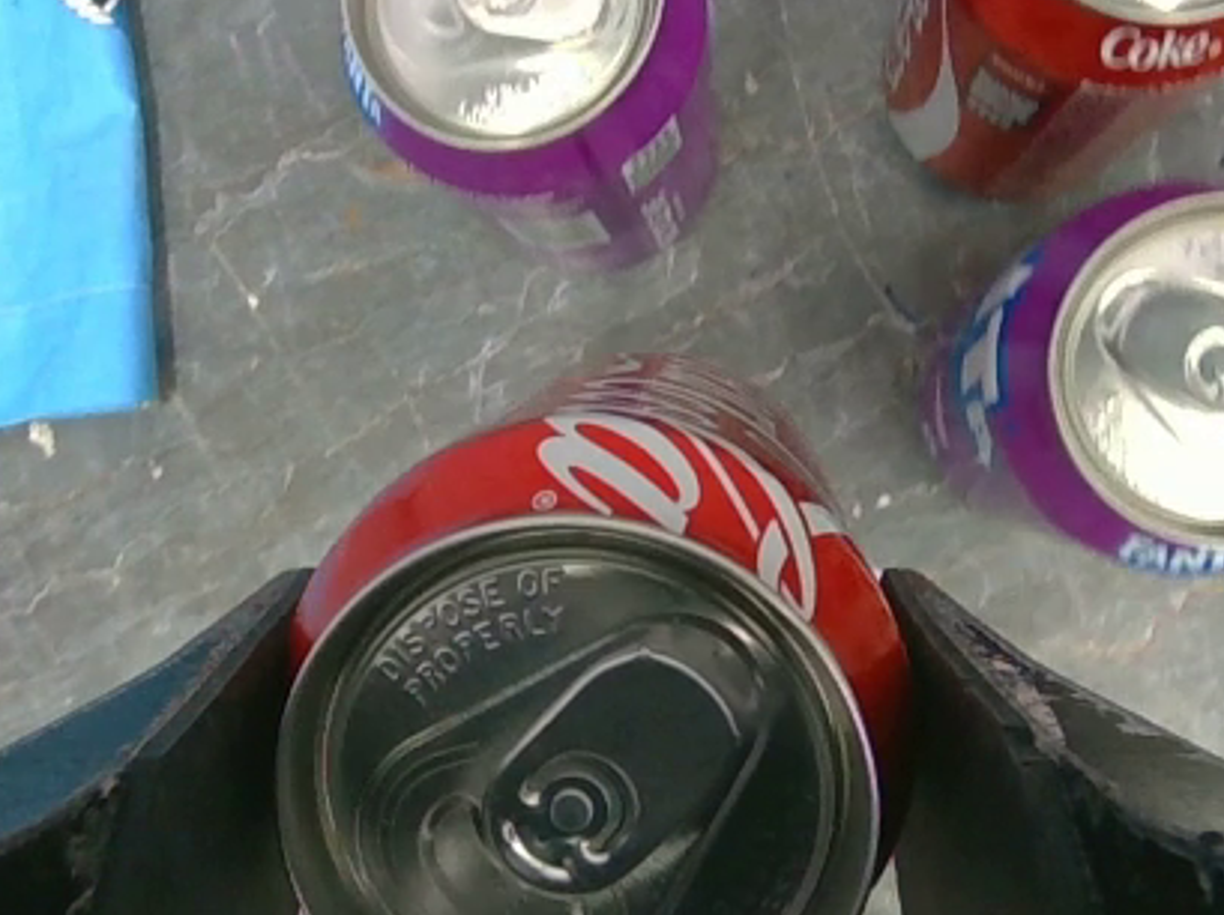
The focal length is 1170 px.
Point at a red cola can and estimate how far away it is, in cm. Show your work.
Pixel: (591, 769)
Opposite edges: (303, 904), (878, 590)
Size in pixels = sqrt((878 - 303)^2 + (904 - 590)^2) = 655 px
Real size: about 6.2 cm
Distance from the camera = focal length * real size / size in pixels = 1170 * 6.2 / 655 = 11.1 cm
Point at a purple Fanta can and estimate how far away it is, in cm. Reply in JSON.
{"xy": [1177, 381], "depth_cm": 17.9}
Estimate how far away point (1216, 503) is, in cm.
18.0
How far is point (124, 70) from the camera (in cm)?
30.7
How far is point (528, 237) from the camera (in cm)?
24.1
